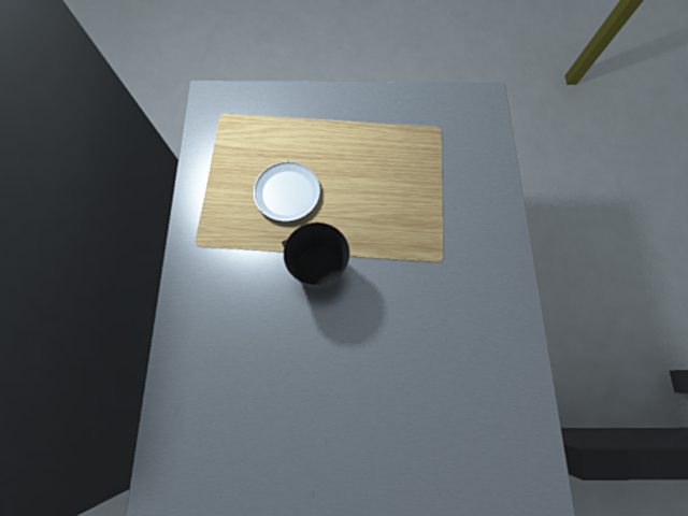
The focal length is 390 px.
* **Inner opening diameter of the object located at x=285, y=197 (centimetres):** 16.8 cm
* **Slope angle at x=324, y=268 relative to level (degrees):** 0°
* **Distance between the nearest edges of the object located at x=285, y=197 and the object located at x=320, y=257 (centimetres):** 7.7 cm
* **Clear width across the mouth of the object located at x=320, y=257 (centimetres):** 14.4 cm
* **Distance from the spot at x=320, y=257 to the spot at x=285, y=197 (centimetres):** 19.1 cm
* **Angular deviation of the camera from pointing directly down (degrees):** 18°
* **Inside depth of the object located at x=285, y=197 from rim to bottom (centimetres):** 1.5 cm
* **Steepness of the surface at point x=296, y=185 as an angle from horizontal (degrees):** 0°
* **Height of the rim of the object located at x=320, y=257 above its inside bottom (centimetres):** 10.9 cm
